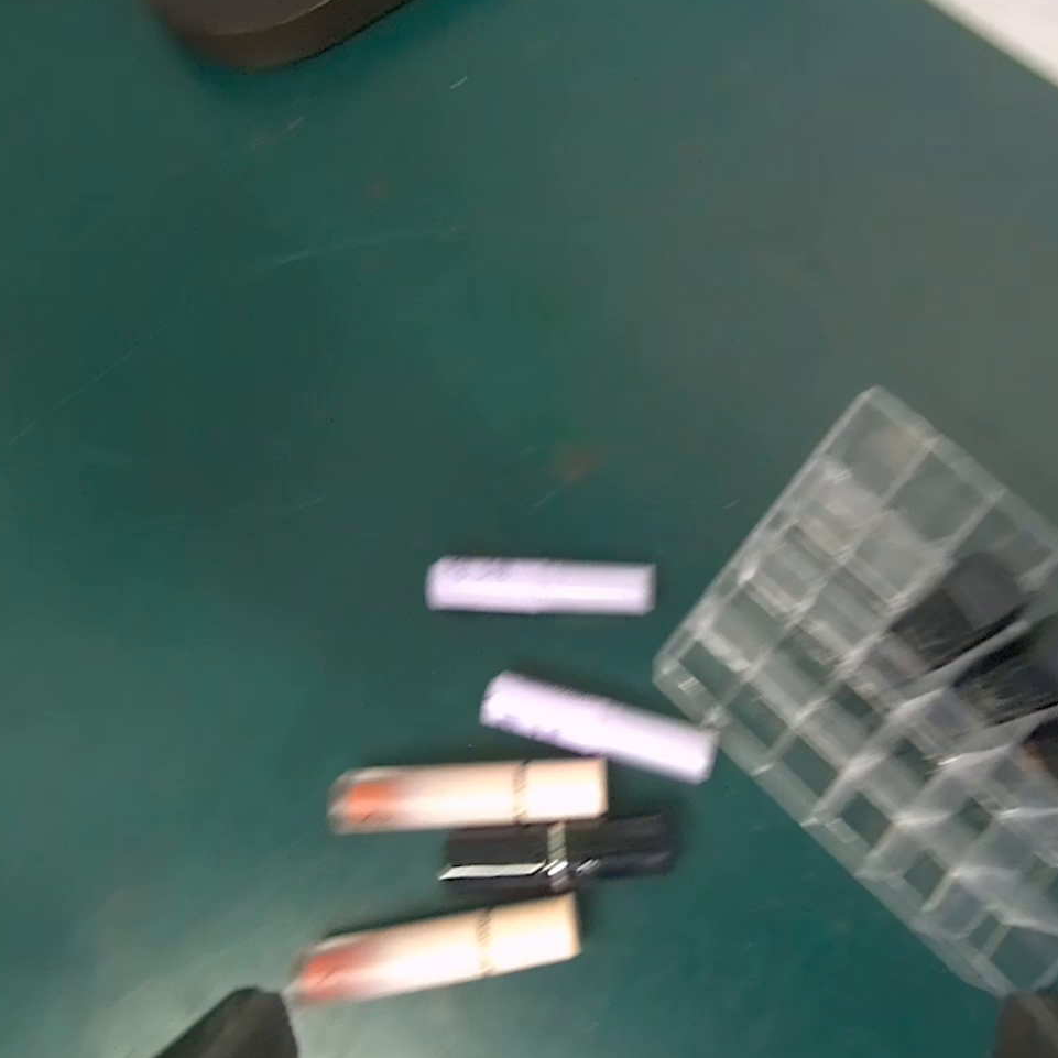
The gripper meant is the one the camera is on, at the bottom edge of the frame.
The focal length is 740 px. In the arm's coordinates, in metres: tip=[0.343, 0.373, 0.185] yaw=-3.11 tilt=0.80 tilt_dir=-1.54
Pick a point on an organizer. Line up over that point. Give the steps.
Organizer: at (985, 852)
Going straight down, the gripper lands at: (629, 943)
Error right in the image ≈ 0.126 m
Error up in the image ≈ 0.030 m
Image right, in the arm's axes = (cos(yaw), sin(yaw)) = (cos(-3.11), sin(-3.11)) = (-1.000, -0.032)
Image up, in the arm's axes = (-sin(yaw), cos(yaw)) = (0.032, -1.000)
Move = error right × image right + error up × image up = 0.126 × (-1.000, -0.032) + 0.030 × (0.032, -1.000) = (-0.125, -0.034) m
Target = tip + move = (0.343, 0.373) + (-0.125, -0.034) = (0.218, 0.339) m
Length of the move = √((-0.125)² + (-0.034)²) = 0.130 m
Lined up before the move (within 0.02 m)? 0.130 ≥ 0.02, so no
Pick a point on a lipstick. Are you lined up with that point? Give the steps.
Lipstick: at (355, 967)
Going straight down, the gripper lands at: (629, 943)
Error right in the image ≈ -0.091 m
Error up in the image ≈ -0.008 m
Image right, in the arm's axes = (cos(yaw), sin(yaw)) = (cos(-3.11), sin(-3.11)) = (-1.000, -0.032)
Image up, in the arm's axes = (-sin(yaw), cos(yaw)) = (0.032, -1.000)
Move = error right × image right + error up × image up = -0.091 × (-1.000, -0.032) + (-0.008) × (0.032, -1.000) = (0.091, 0.011) m
Target = tip + move = (0.343, 0.373) + (0.091, 0.011) = (0.434, 0.384) m
Length of the move = √(0.091² + 0.011²) = 0.092 m
Lined up (within 0.02 m)? 0.092 ≥ 0.02, so no
